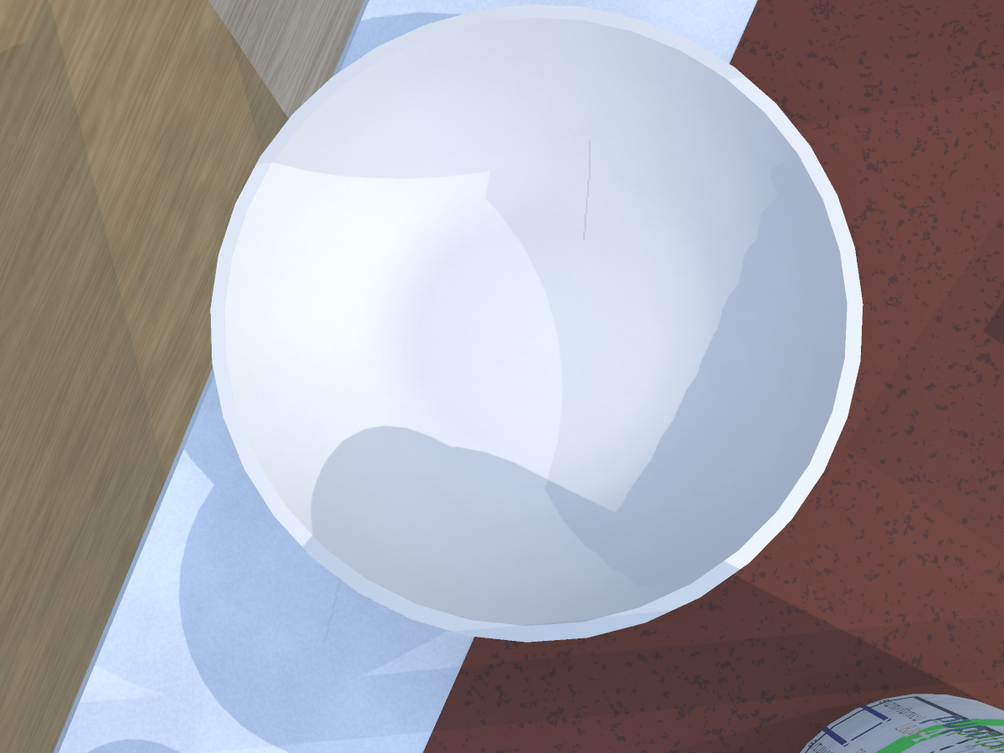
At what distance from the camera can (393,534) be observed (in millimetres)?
213

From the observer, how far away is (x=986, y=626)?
8.64 inches

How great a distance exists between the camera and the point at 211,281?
0.962 metres

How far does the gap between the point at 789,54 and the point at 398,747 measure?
185 millimetres

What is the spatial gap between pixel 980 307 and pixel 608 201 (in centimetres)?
8.7

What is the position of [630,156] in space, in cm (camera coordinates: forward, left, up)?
(23.1, -2.9, 5.0)

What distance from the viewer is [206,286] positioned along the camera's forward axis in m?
0.955

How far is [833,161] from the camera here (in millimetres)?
239

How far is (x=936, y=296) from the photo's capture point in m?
0.232

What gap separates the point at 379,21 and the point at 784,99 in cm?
10.1

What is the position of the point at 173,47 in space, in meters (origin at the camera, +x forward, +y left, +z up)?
(0.763, 0.246, 0.247)

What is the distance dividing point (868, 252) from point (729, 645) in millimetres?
95

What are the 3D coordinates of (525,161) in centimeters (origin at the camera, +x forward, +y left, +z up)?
(23.7, -0.5, 5.0)

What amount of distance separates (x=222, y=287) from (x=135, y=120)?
0.602 m

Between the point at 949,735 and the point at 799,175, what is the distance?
4.28 inches

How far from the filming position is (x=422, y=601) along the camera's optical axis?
19.8 cm

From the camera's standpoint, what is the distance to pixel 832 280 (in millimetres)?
204

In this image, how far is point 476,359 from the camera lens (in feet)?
0.766
